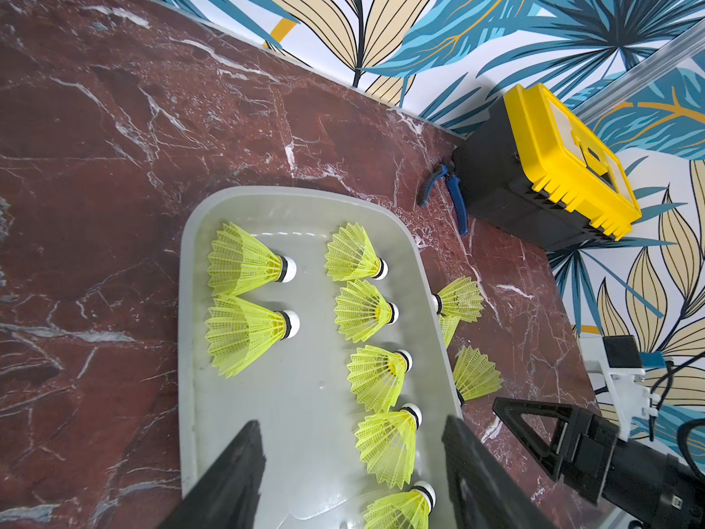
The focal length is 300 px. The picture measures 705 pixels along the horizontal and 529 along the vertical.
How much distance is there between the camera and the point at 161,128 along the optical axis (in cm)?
30.5

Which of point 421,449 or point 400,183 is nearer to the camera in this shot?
point 421,449

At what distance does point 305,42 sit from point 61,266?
423 millimetres

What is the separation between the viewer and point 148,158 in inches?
11.37

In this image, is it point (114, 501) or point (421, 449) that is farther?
point (421, 449)

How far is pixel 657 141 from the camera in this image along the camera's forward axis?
60.4 centimetres

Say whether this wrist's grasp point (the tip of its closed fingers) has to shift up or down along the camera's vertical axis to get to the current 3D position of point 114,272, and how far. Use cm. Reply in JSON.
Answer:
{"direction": "up", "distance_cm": 4.4}

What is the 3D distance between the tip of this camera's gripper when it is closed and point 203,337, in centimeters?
21.1

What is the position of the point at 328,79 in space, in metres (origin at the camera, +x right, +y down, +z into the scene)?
(-0.038, -0.281, 0.477)

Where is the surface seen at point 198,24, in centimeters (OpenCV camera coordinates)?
(-19.4, -28.4, 37.3)

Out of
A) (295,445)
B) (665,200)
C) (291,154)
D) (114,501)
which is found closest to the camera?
(114,501)

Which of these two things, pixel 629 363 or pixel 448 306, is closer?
pixel 629 363

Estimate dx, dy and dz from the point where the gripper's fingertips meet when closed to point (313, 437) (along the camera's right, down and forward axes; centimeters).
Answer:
(-3.8, 10.6, 19.2)

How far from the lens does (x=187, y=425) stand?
0.19 metres

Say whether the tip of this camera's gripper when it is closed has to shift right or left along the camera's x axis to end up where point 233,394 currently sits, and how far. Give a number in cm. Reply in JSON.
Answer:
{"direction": "left", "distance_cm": 10.5}

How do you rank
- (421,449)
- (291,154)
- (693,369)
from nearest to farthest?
(421,449) < (291,154) < (693,369)

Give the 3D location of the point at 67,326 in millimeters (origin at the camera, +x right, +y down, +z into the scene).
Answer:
(-211, 43, 220)

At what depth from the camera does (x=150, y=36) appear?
332 mm

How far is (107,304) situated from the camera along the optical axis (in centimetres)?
23.7

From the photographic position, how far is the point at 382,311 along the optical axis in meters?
0.32

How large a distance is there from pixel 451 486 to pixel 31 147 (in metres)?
0.36

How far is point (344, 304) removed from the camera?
13.50 inches

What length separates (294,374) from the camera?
0.30 m

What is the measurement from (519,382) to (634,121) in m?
0.59

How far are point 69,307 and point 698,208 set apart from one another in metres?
0.94

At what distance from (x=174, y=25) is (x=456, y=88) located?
19.21 inches
